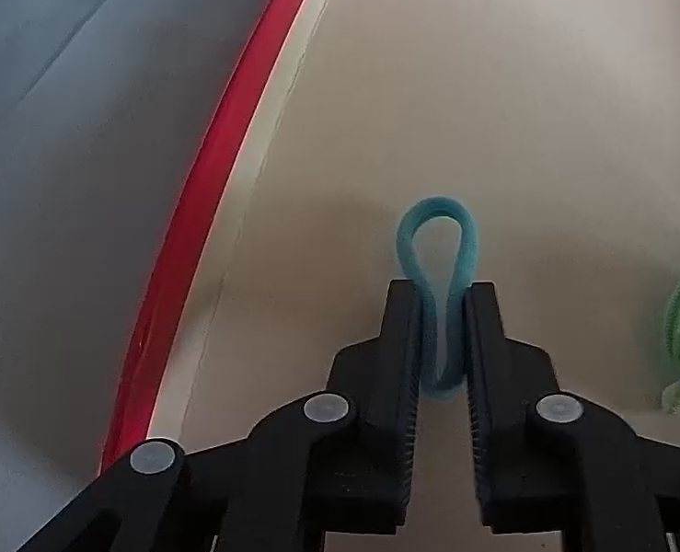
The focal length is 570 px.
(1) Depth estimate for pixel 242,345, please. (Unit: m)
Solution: It's about 0.135 metres away.
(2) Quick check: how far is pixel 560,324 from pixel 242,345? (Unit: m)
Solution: 0.078 metres or so.
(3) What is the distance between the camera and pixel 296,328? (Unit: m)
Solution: Approximately 0.137 metres.
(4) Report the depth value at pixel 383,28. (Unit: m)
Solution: I'd estimate 0.171 metres.
